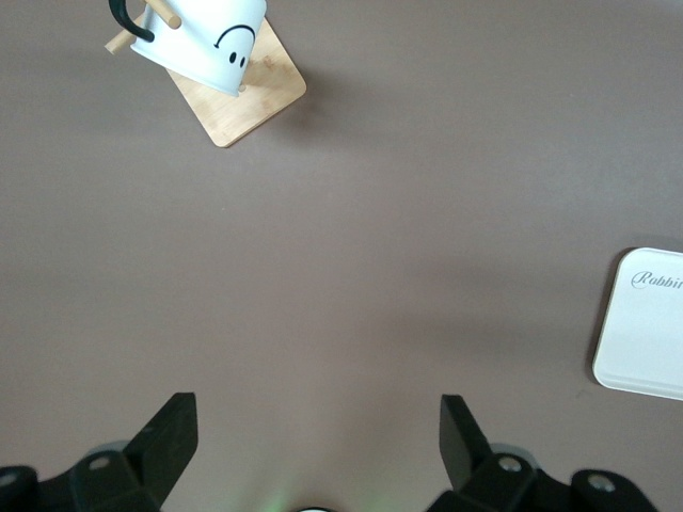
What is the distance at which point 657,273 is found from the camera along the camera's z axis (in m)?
0.608

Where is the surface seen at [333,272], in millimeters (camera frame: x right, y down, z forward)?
(-18, 19, 638)

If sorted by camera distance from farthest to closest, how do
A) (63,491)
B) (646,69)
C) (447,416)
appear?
1. (646,69)
2. (447,416)
3. (63,491)

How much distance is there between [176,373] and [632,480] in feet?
2.478

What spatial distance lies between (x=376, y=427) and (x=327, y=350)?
0.496 feet

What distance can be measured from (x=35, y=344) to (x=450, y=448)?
0.778m

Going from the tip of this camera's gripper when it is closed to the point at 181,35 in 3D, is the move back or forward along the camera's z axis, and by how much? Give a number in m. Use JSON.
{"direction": "forward", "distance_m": 0.135}

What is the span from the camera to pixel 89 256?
0.655m

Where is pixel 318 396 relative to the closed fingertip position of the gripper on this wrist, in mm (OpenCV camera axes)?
(-32, 157, 503)

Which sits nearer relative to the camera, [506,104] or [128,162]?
[506,104]

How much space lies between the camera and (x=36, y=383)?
69.1cm

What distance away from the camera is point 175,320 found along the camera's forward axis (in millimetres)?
662

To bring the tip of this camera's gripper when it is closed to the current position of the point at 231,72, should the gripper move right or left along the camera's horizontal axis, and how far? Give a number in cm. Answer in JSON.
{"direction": "left", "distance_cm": 8.1}

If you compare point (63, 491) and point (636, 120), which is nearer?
point (63, 491)

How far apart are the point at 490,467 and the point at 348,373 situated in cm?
57.0

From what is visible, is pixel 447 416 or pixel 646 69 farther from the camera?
pixel 646 69

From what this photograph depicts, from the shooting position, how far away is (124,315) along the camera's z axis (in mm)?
666

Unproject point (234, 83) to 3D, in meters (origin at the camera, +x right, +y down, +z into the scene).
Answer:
(-0.092, -0.146, 0.340)

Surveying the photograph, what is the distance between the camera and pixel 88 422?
2.284ft

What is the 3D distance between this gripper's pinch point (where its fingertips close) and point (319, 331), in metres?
0.491

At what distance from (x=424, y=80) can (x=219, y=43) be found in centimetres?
36.2

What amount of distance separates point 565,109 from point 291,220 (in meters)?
0.427

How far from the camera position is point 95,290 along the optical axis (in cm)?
66.2

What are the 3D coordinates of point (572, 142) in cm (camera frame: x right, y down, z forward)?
(32.9, -17.1, 59.3)

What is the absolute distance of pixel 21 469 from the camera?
101 millimetres

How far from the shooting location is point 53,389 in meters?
0.691

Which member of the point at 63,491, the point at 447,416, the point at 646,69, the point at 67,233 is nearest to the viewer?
the point at 63,491
